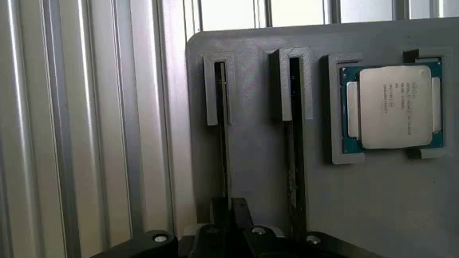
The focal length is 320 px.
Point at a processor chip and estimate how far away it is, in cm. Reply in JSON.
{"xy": [396, 93], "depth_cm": 15.6}
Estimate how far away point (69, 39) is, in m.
0.176
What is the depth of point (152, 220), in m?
0.180
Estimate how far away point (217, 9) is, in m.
0.175
